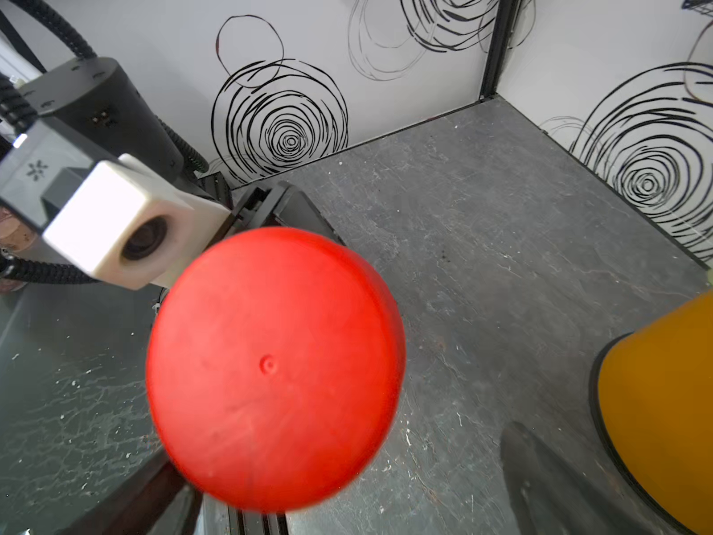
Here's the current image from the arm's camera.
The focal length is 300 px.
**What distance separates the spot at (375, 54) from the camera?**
Looks like 655 mm.

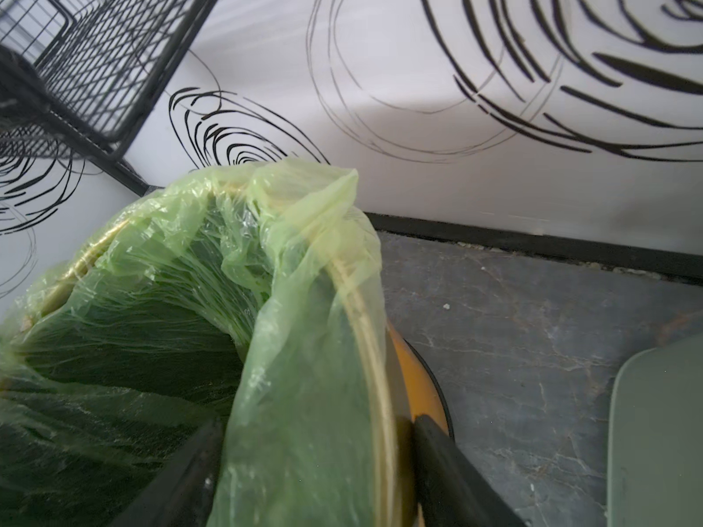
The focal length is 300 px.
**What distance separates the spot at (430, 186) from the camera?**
Looks like 373 mm.

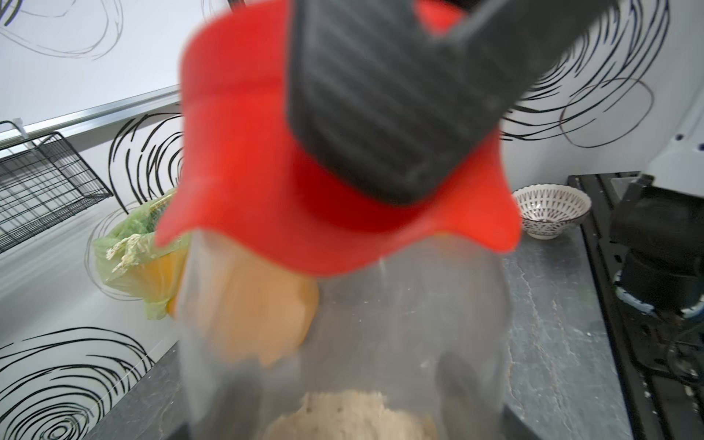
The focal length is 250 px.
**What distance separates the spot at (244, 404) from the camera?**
Looks like 72 mm.

